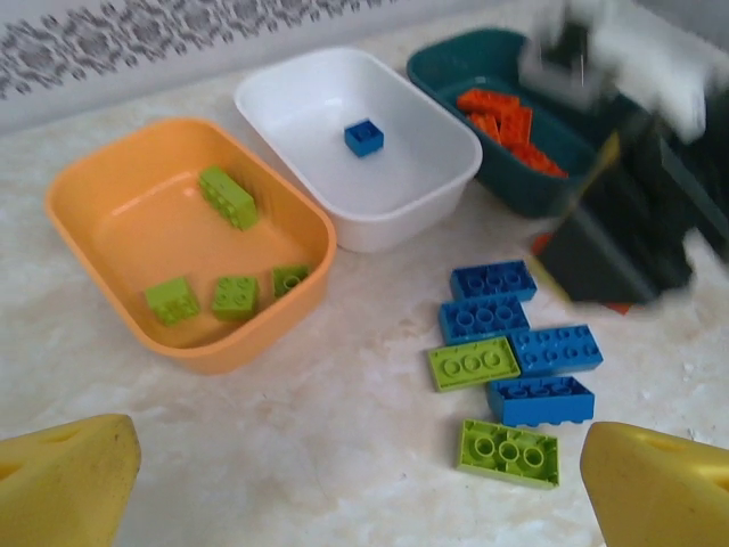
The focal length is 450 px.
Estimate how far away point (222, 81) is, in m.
0.571
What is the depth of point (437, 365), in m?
0.342
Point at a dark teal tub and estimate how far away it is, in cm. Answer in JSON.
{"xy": [439, 62], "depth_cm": 51.5}
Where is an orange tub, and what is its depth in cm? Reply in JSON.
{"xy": [80, 205], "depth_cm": 39.8}
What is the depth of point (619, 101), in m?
0.445
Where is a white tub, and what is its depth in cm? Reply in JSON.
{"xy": [272, 97], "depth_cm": 47.9}
